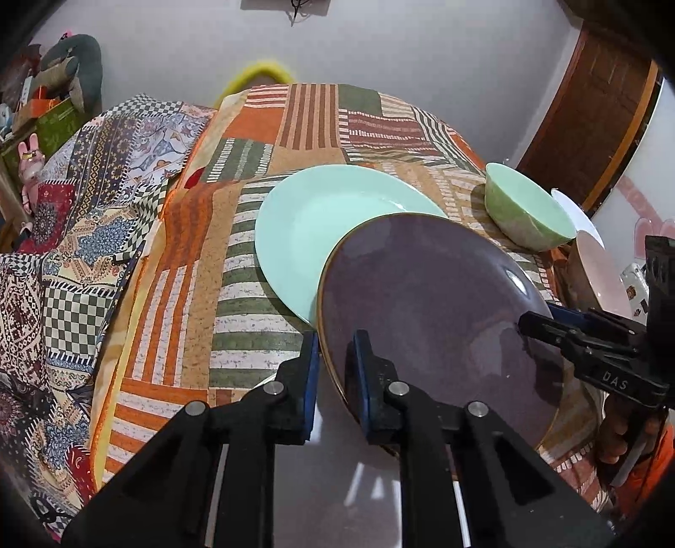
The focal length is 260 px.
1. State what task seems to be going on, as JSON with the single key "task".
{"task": "handling dishes with grippers over a patchwork-covered bed"}
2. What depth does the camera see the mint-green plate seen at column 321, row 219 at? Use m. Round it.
0.22 m, roughly.
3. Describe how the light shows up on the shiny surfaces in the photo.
Bright reflections of the room's light show on the glossy dishes.
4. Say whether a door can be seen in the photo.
Yes, there is a brown door in the background.
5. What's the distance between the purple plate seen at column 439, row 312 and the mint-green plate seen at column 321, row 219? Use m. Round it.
I get 0.12 m.
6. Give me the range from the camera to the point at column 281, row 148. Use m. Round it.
Depth: 0.41 m.
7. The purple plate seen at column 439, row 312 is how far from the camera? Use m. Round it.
0.17 m or so.
